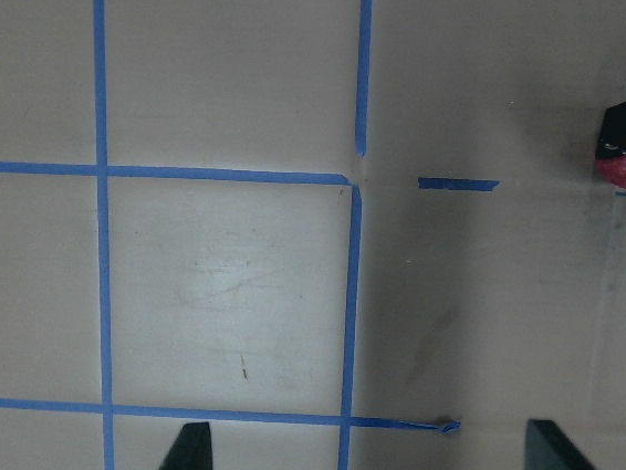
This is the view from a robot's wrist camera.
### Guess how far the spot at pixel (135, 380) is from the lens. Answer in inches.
20.3 inches

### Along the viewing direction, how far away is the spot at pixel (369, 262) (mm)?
484 millimetres

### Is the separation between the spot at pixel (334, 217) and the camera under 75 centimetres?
Yes

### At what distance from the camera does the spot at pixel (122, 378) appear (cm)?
51.6 centimetres

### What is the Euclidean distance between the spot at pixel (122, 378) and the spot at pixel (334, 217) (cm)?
26.7 centimetres

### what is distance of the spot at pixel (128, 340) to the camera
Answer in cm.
51.0 centimetres

